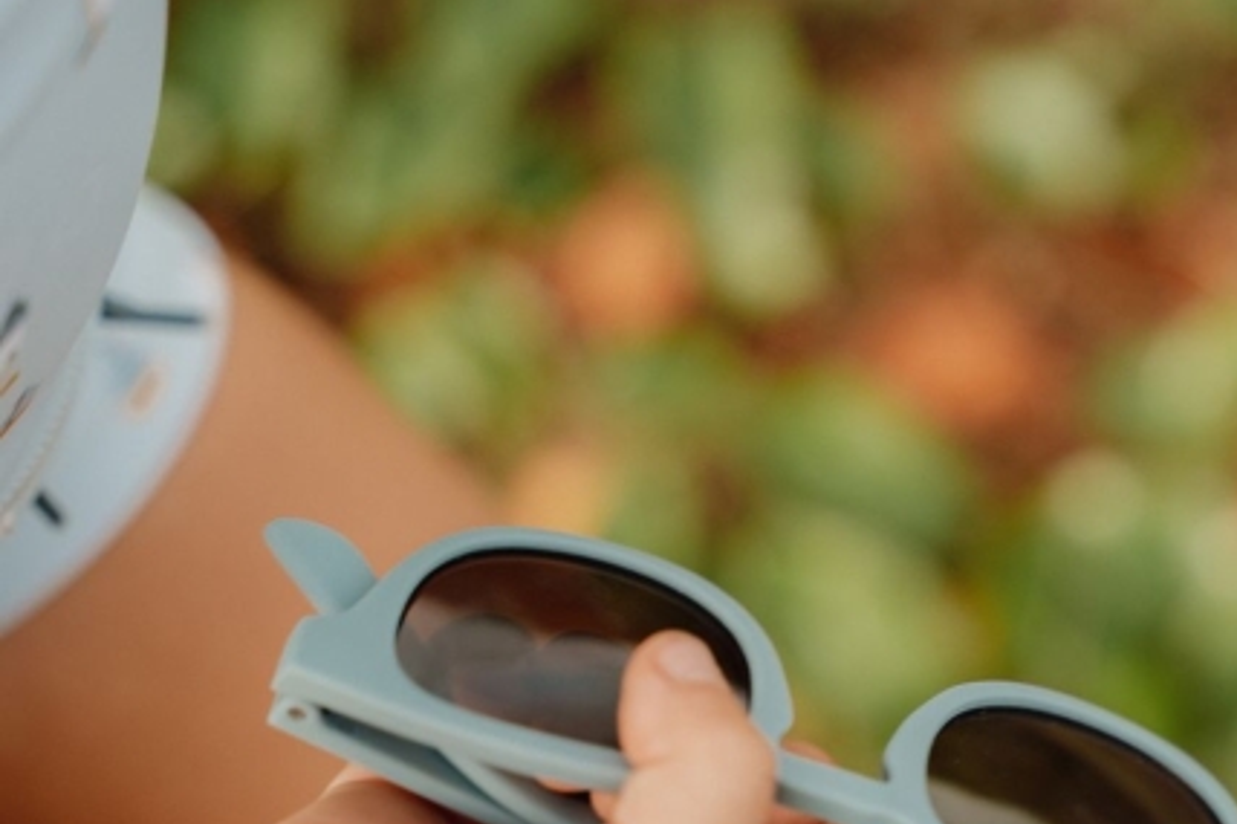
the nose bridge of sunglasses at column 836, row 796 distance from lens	308 millimetres
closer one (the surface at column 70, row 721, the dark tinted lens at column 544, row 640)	the dark tinted lens at column 544, row 640
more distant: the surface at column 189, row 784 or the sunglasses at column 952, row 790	the surface at column 189, row 784
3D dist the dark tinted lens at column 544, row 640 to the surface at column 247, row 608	73 millimetres
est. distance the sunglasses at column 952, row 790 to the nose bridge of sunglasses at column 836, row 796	16 millimetres
